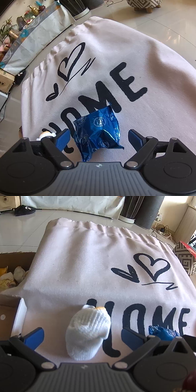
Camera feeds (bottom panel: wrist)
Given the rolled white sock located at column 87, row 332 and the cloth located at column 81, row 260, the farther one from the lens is the cloth.
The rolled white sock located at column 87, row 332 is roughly 50 mm across.
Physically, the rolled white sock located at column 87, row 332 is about 80 mm in length.
